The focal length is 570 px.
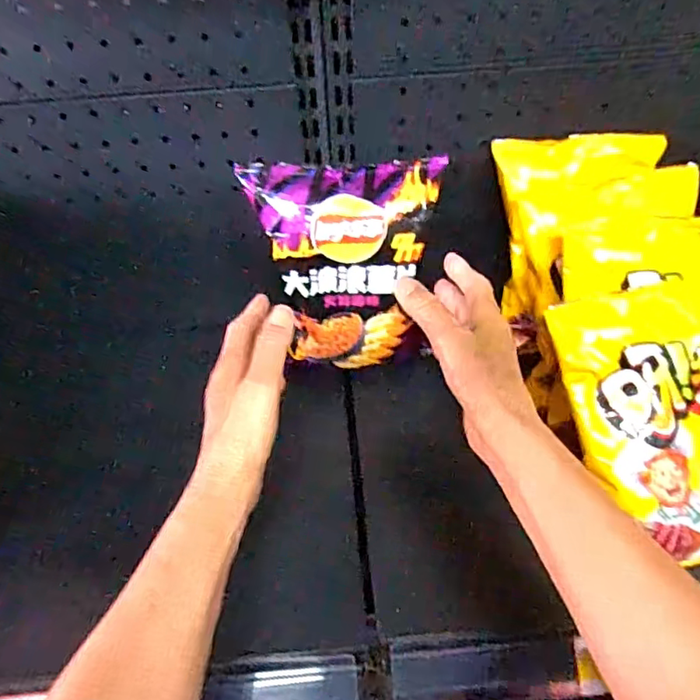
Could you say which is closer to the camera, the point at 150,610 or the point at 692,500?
the point at 150,610

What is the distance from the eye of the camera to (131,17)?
41.9cm

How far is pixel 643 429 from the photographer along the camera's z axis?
386 mm

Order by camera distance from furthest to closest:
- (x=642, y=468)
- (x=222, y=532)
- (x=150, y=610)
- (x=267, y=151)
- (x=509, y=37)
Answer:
(x=267, y=151), (x=509, y=37), (x=642, y=468), (x=222, y=532), (x=150, y=610)

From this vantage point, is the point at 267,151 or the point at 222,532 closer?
the point at 222,532

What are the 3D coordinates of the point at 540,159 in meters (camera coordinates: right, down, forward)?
(0.168, -0.168, 0.504)

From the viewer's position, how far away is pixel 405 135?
0.499 meters

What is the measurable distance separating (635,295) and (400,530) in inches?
10.94

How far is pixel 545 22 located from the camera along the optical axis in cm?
44.5

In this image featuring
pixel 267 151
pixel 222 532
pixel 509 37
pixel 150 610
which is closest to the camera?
pixel 150 610

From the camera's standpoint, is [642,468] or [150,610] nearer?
[150,610]

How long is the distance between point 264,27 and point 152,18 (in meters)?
0.082

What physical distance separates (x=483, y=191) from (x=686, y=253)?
0.176m

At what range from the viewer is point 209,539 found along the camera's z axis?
32.4 centimetres

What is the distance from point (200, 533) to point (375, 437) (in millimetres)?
243

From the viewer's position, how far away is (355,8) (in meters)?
0.428

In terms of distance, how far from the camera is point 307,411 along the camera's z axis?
0.545 m

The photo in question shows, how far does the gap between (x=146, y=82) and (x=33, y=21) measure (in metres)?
0.083

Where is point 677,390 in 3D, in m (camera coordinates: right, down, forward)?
(0.226, 0.028, 0.395)

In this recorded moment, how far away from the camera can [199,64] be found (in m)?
0.444

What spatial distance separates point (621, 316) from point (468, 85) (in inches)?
8.97

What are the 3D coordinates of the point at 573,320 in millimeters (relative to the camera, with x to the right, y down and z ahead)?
(154, -20, 393)

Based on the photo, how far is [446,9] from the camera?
0.435m
